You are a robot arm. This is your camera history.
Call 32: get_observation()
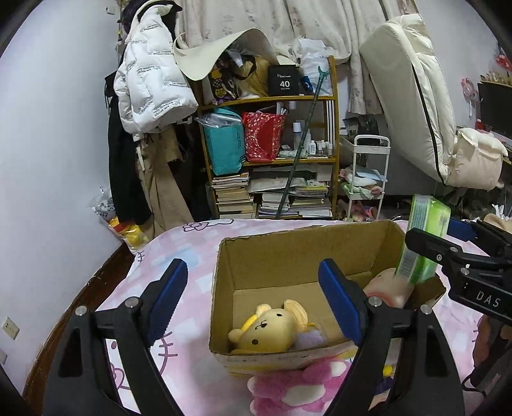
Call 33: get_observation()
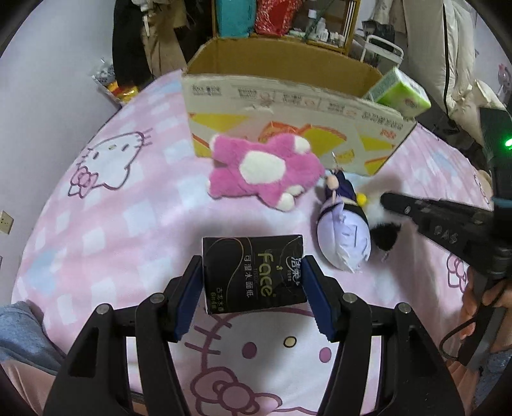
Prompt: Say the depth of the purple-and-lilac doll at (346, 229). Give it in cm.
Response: 14.8 cm

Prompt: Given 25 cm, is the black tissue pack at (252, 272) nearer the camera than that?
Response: yes

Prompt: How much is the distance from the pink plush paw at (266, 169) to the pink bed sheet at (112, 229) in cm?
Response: 18.6 cm

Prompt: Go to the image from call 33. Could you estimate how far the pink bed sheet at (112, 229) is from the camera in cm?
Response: 18.5 cm

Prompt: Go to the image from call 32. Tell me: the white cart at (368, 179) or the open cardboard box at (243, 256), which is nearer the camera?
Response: the open cardboard box

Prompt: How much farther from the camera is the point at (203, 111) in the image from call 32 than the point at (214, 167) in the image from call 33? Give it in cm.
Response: 66.1 cm

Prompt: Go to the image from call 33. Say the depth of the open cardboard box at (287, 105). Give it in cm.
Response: 15.9 cm

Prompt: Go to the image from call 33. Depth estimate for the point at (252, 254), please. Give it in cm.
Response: 11.3 cm

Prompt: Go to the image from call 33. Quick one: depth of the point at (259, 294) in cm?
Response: 10.6 cm

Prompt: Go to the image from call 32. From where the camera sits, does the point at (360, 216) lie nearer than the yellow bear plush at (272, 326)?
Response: no

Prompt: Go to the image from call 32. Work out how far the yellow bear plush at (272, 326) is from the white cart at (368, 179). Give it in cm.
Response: 89.2 cm

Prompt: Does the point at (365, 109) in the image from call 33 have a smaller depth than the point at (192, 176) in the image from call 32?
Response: yes

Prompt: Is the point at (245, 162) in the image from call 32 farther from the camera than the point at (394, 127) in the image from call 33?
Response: yes

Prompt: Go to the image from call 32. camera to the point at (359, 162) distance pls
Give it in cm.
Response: 100.8 cm

